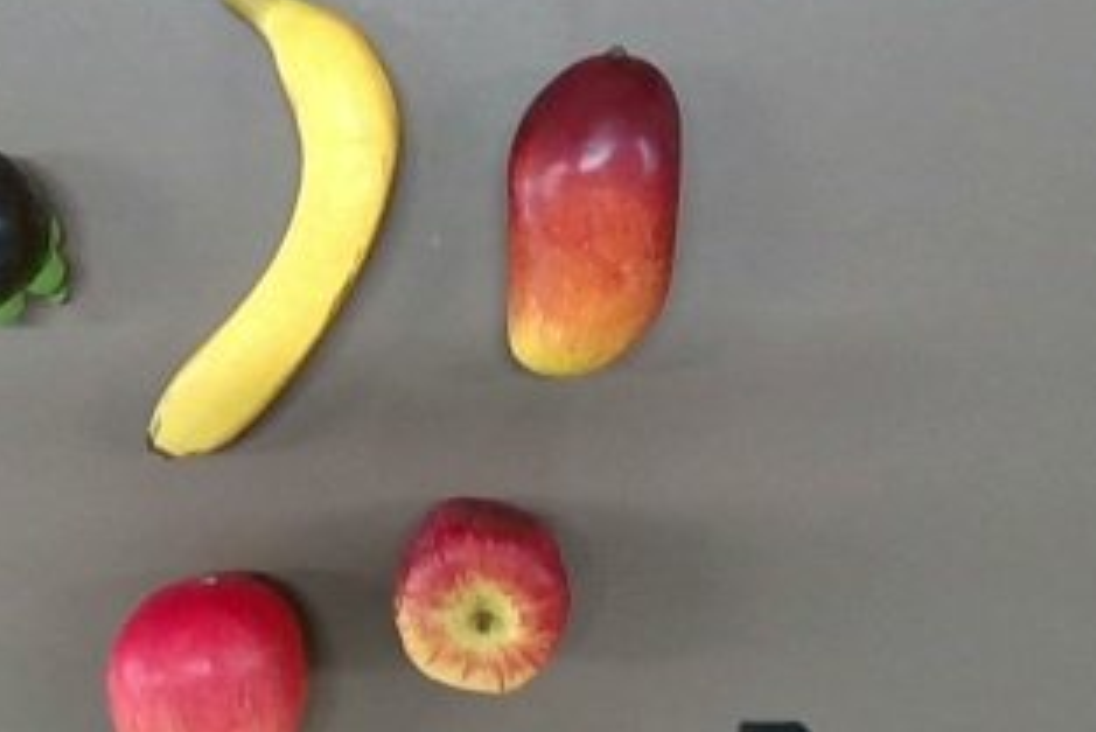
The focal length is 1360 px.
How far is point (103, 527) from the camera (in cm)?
56.4
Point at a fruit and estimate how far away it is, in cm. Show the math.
Pixel: (597, 162)
Edges: (595, 57), (595, 369)
Size in the image = 369 - 57 = 312 px
Physical size ≈ 11.4 cm
Distance = focal length × physical size / size in the image = 1360 × 11.4 / 312 = 49.7 cm
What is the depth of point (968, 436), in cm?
54.3
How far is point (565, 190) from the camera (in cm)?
48.2
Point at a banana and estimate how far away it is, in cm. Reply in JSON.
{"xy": [337, 89], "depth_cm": 50.7}
